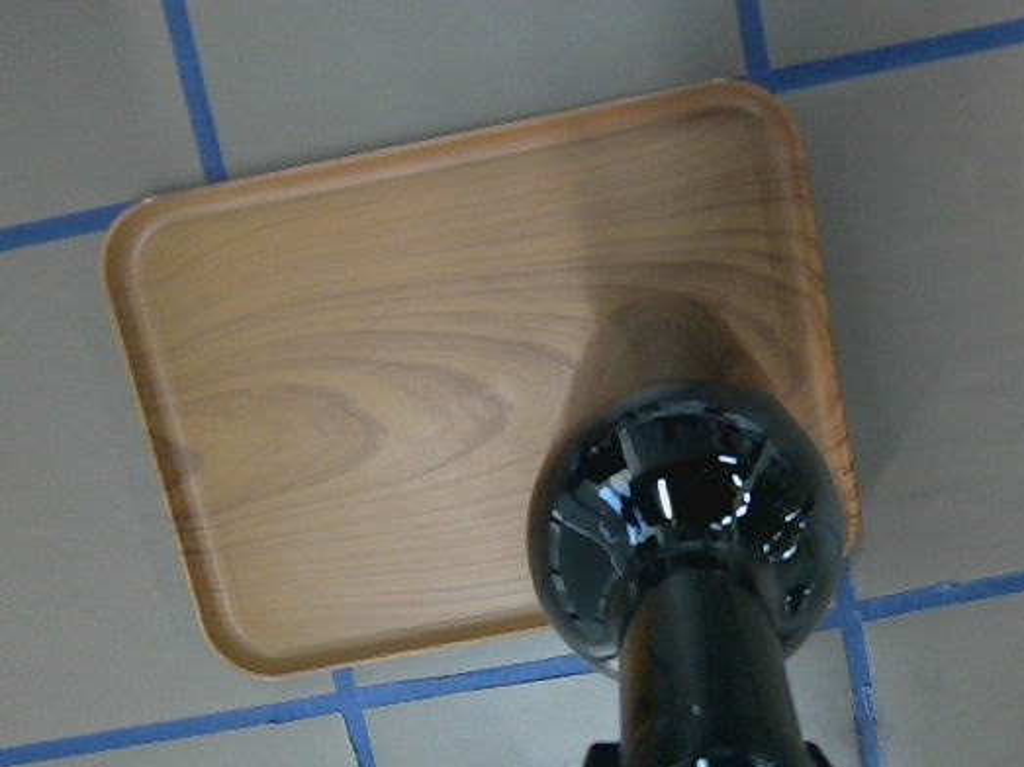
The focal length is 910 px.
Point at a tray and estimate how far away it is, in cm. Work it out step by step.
Position in the image: (355, 333)
Opposite edges: (436, 141), (538, 625)
Span in pixels = sqrt((538 - 436)^2 + (625 - 141)^2) = 495 px
Actual span: about 22.4 cm
Distance from the camera = focal length * actual span / span in pixels = 910 * 22.4 / 495 = 41.2 cm
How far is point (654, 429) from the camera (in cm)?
19.7
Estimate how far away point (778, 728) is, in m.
0.135
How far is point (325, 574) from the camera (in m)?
0.429
